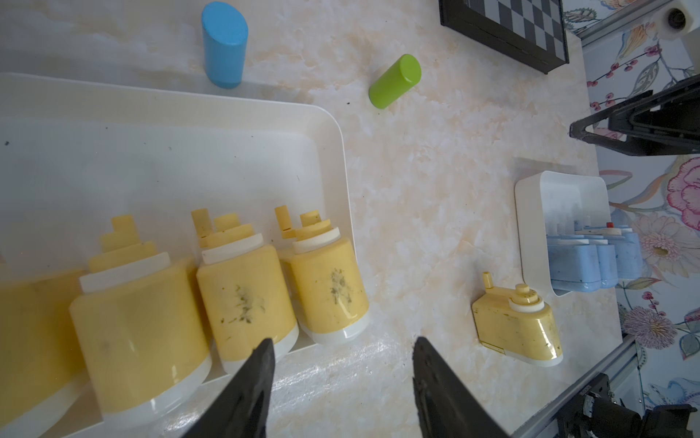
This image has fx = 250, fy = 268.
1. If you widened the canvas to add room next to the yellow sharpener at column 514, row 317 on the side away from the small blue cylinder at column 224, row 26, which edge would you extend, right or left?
right
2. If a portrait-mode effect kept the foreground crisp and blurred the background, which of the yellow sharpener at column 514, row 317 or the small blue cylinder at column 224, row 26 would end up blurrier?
the yellow sharpener
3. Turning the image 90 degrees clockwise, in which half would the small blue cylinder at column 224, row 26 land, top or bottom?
top
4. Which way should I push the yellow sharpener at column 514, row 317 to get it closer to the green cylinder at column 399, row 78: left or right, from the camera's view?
left
